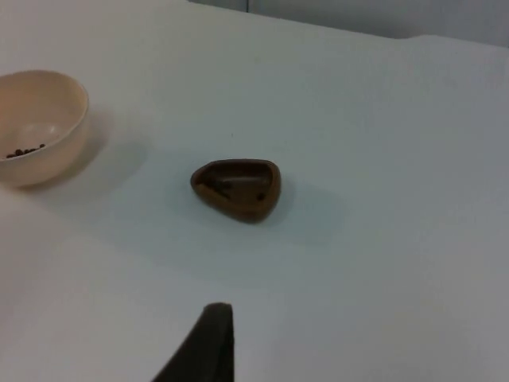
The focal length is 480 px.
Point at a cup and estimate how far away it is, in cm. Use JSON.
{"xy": [237, 189], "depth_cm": 51.1}
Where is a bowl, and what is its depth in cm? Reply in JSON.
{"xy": [36, 126], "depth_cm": 57.3}
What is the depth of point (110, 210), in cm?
50.1
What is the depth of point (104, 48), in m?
0.701
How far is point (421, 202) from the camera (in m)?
0.498
